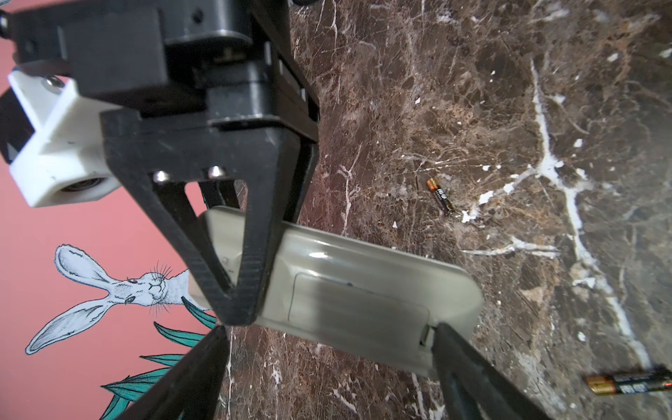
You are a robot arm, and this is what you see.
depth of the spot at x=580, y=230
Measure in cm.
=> 18.9 cm
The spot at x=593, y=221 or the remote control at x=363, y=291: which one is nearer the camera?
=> The remote control at x=363, y=291
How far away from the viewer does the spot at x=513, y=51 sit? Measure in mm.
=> 237 mm
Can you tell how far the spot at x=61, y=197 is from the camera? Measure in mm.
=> 118 mm
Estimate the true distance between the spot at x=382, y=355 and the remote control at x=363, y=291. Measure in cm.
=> 2.9 cm
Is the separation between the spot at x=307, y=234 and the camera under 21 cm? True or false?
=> True
